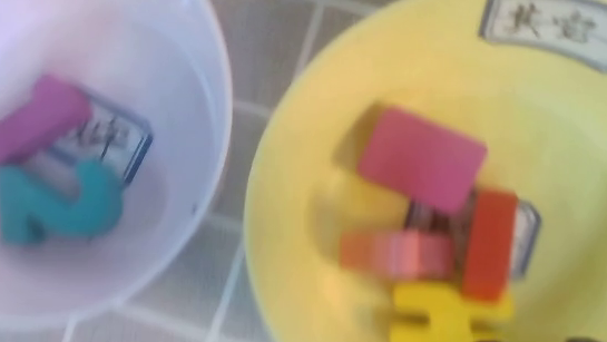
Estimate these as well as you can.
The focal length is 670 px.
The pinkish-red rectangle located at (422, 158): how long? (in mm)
32 mm
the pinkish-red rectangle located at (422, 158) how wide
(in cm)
2.2 cm
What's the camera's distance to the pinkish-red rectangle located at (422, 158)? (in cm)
19.7 cm
